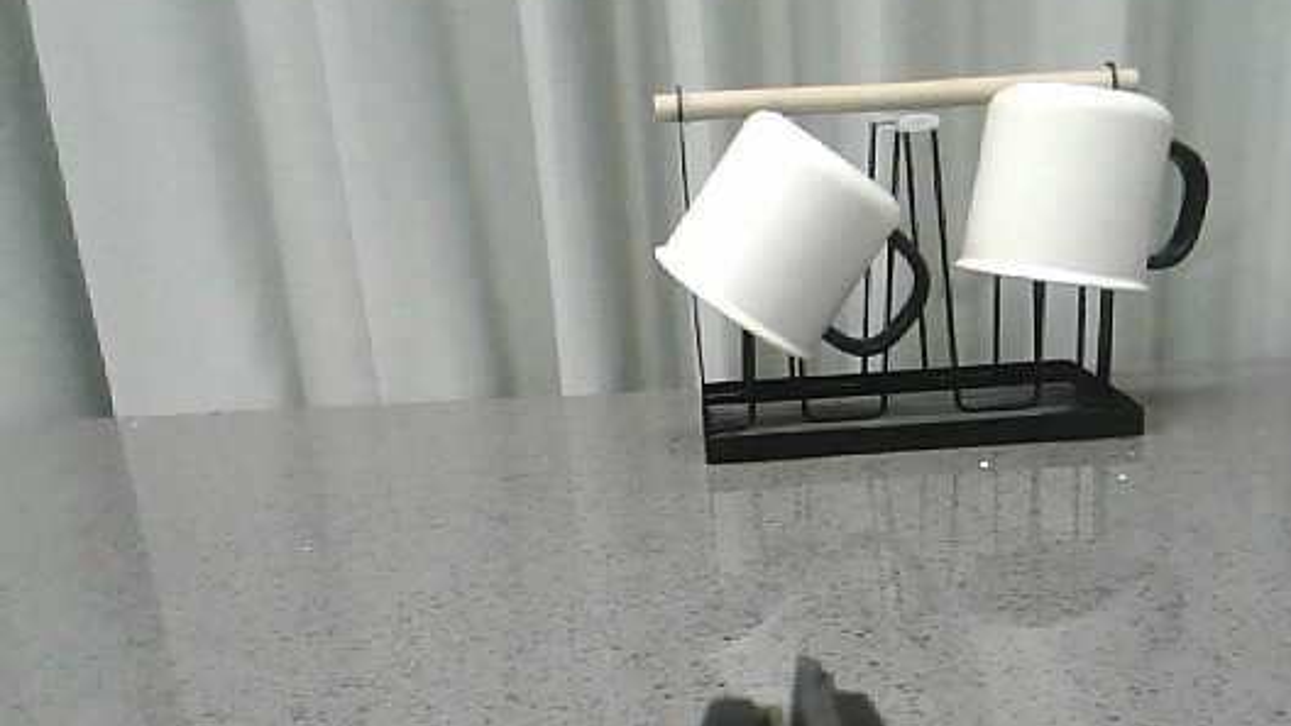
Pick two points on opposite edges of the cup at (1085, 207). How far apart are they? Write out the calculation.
Real span ≈ 8.6 cm
Opposite edges: (1075, 283), (1101, 89)
Span in pixels = √((1101 - 1075)² + (283 - 89)²) = 196 px
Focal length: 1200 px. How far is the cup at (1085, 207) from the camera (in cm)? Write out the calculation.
Depth = focal length · real span / span in pixels = 1200 · 8.6 / 196 = 52.7 cm
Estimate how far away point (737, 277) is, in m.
0.56
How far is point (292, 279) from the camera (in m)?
0.77
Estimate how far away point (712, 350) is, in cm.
77.0
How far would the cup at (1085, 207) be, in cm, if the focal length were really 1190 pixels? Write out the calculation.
Depth = focal length · real span / span in pixels = 1190 · 8.6 / 196 = 52.2 cm
